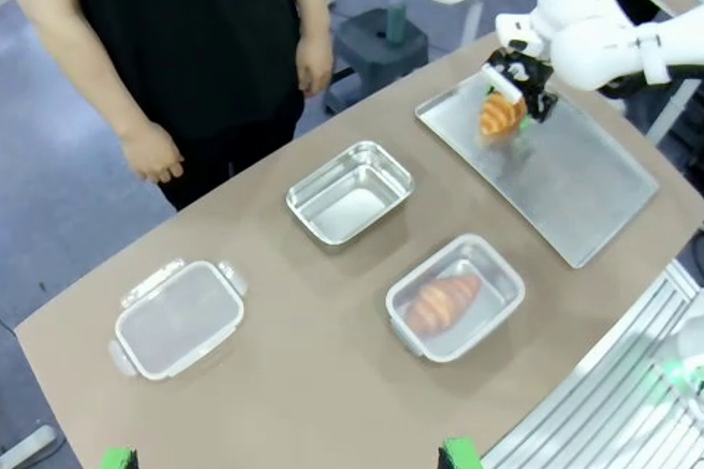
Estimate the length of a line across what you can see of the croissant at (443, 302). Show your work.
Physical size ≈ 7.1 cm
Opposite edges: (426, 285), (459, 318)
Size in the image = √((459 - 426)² + (318 - 285)²) = 47 px
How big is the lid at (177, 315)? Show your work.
Physical size ≈ 21.2 cm
Opposite edges: (125, 355), (235, 273)
Size in the image = √((235 - 125)² + (355 - 273)²) = 137 px
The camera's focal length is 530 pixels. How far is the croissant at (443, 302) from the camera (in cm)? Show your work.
Distance from the camera = focal length × physical size / size in the image = 530 × 7.1 / 47 = 80.1 cm
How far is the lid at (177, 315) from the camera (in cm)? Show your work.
Distance from the camera = focal length × physical size / size in the image = 530 × 21.2 / 137 = 82.0 cm
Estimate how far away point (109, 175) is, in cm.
200.9
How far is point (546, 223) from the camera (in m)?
0.825
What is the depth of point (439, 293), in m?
0.756
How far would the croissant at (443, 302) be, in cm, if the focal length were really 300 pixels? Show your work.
Distance from the camera = focal length × physical size / size in the image = 300 × 7.1 / 47 = 45.3 cm
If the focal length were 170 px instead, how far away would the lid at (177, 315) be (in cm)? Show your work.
Distance from the camera = focal length × physical size / size in the image = 170 × 21.2 / 137 = 26.3 cm
